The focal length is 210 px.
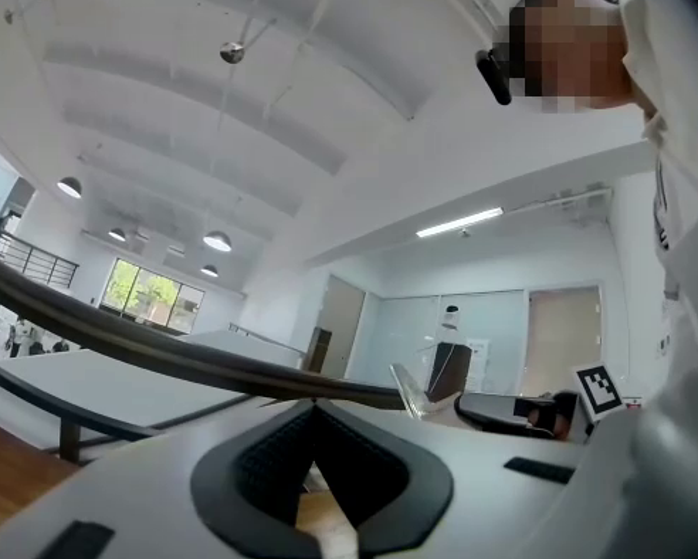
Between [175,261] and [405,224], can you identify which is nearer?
[405,224]

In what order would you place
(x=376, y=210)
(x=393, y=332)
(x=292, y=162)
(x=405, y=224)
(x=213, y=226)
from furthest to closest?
(x=213, y=226) > (x=393, y=332) > (x=292, y=162) > (x=376, y=210) > (x=405, y=224)

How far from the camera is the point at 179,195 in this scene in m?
3.936

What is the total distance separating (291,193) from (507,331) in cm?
421.3

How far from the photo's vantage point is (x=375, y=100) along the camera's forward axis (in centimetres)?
198.7

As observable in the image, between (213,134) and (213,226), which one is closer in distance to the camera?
(213,134)

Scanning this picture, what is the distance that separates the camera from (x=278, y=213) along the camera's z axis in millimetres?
4361

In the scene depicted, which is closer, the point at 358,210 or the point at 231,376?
the point at 231,376

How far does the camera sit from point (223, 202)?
4169mm

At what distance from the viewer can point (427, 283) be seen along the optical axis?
12.051ft

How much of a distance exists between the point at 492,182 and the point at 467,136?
55.0 cm

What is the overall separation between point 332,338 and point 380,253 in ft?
6.522

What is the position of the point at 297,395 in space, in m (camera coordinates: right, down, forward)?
(-0.123, 0.289, 0.478)

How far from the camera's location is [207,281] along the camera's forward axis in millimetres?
5597

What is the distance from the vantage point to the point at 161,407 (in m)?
1.222

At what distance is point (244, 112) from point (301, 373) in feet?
11.489

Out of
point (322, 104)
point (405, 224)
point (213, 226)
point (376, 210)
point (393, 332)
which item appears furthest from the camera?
point (213, 226)

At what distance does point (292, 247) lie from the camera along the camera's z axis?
3.638 metres

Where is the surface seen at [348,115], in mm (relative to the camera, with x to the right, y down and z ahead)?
(56, -2107, 2425)

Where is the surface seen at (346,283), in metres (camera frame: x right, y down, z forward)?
(-0.037, 0.066, 4.006)

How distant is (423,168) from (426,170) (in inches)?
2.56

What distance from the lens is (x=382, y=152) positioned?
93.84 inches

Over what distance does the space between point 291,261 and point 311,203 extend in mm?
1163
